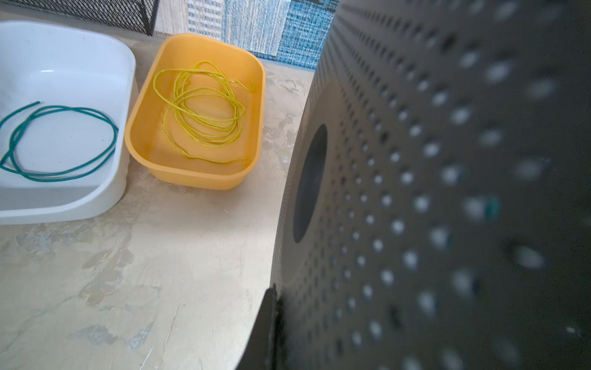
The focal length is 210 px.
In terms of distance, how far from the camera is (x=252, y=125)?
0.37 m

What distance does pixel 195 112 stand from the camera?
0.36m

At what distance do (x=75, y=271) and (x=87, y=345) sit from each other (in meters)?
0.07

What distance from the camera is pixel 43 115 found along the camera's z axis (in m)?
0.28

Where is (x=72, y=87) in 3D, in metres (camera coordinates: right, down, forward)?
(-0.317, -0.129, 0.310)

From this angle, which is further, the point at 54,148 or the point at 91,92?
the point at 91,92

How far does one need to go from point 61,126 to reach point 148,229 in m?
0.18

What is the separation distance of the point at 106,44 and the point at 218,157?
0.695 ft

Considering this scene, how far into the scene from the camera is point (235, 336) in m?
0.25

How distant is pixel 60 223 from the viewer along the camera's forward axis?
245 mm

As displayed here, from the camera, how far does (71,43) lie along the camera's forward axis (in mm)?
287

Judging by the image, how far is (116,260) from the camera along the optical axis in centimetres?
24.7

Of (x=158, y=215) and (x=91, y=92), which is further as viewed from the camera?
(x=91, y=92)

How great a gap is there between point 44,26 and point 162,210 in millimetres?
270

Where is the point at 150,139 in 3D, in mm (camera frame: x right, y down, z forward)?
(-194, -53, 303)

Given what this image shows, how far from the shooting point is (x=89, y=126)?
0.970 ft

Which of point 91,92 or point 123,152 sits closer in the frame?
point 123,152

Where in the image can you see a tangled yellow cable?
(208, 93)
